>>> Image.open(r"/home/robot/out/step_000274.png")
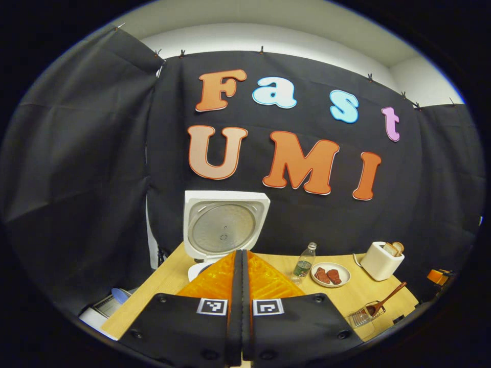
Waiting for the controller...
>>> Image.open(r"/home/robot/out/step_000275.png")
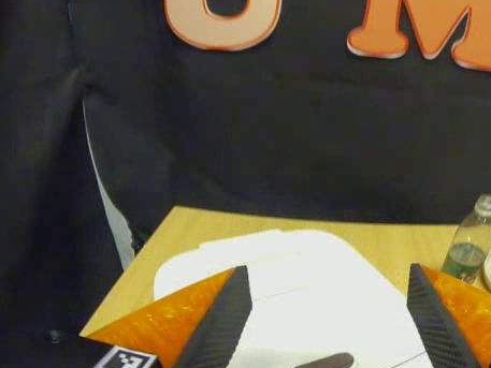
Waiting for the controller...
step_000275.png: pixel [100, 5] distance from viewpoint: 70.1 cm
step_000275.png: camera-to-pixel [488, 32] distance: 47.4 cm
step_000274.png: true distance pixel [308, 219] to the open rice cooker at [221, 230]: 55.7 cm
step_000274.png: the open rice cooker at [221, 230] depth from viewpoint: 43.2 cm
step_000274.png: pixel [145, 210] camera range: 87.7 cm
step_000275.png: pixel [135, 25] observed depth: 73.4 cm
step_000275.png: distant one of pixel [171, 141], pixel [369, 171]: pixel [171, 141]
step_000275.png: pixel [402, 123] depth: 64.1 cm
